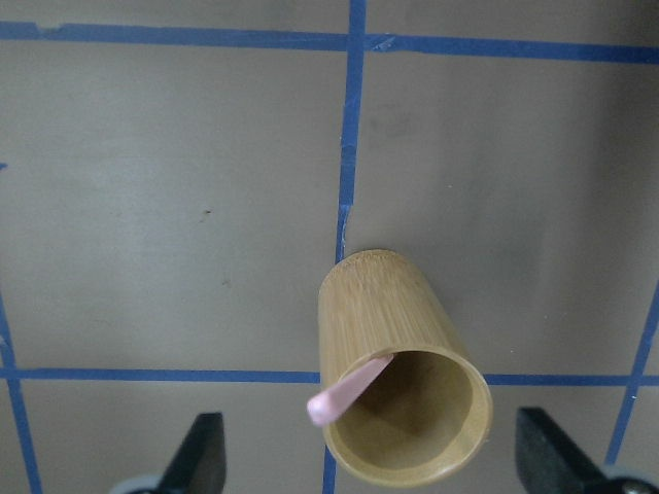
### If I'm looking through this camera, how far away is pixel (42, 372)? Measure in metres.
~0.357 m

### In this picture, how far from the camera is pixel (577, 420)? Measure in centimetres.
~38.8 cm

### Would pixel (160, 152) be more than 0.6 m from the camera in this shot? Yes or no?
no

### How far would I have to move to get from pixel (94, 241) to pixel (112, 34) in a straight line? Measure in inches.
~5.3 in

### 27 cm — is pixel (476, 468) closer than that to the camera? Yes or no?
no

